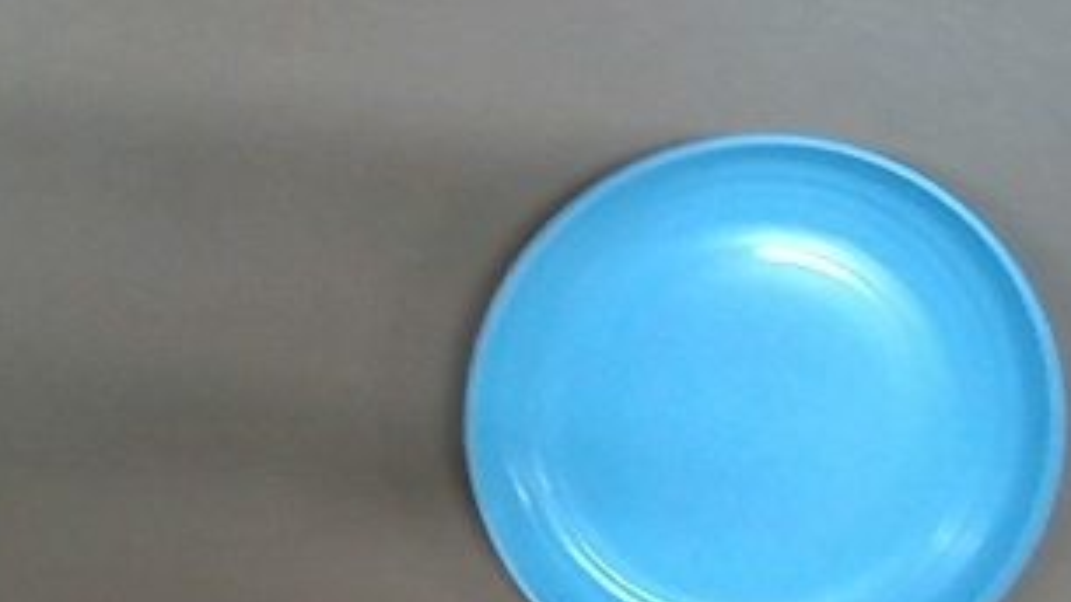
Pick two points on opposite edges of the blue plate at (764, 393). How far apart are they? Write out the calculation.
True size ≈ 19.6 cm
Opposite edges: (467, 421), (1062, 421)
Apparent size = 1062 - 467 = 595 px
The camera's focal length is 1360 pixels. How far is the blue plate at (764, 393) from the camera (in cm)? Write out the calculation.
Distance = focal length * true size / apparent size = 1360 * 19.6 / 595 = 44.8 cm
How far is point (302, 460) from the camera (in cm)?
49.1
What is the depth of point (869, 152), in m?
0.444
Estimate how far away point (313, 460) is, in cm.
49.1
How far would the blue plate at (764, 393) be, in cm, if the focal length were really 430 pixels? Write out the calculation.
Distance = focal length * true size / apparent size = 430 * 19.6 / 595 = 14.2 cm
